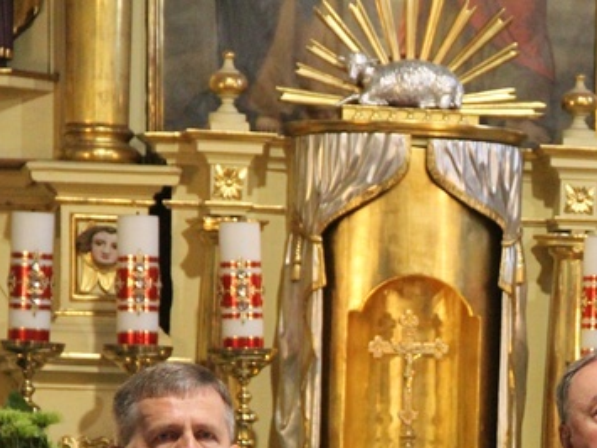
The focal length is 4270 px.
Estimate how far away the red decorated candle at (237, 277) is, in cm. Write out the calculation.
Edge pixels: (237, 221), (242, 350)
Physical span: about 39.9 cm
Apparent span = sqrt((242 - 237)^2 + (350 - 221)^2) = 129 px
Depth = focal length * physical span / apparent span = 4270 * 39.9 / 129 = 1320.7 cm
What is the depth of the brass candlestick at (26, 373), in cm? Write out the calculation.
Edge pixels: (31, 341), (31, 409)
Physical span: about 21.2 cm
Apparent span = 409 - 341 = 68 px
Depth = focal length * physical span / apparent span = 4270 * 21.2 / 68 = 1331.2 cm
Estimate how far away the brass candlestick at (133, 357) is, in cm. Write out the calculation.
Edge pixels: (102, 353), (171, 354)
Physical span: about 21.7 cm
Apparent span = sqrt((171 - 102)^2 + (354 - 353)^2) = 69 px
Depth = focal length * physical span / apparent span = 4270 * 21.7 / 69 = 1342.9 cm
